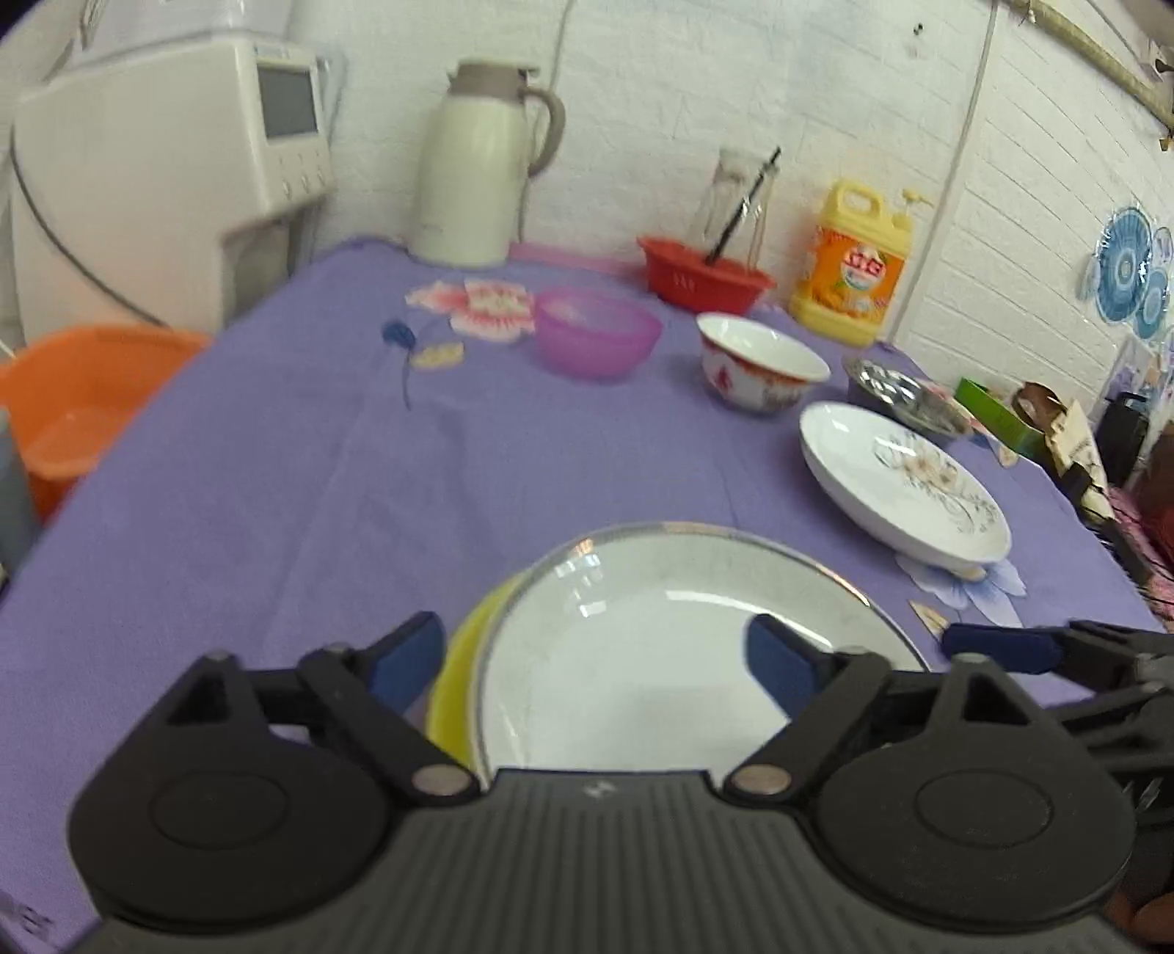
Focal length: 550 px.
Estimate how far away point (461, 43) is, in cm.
52.4
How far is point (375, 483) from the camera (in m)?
0.247
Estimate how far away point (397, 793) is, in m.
0.058
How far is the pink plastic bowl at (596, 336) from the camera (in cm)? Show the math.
Actual size ≈ 8.7 cm
Opposite edges: (535, 327), (655, 345)
Size in the image = sqrt((655 - 535)^2 + (345 - 327)^2) = 121 px
Depth = focal length * actual size / size in the image = 550 * 8.7 / 121 = 39.5 cm
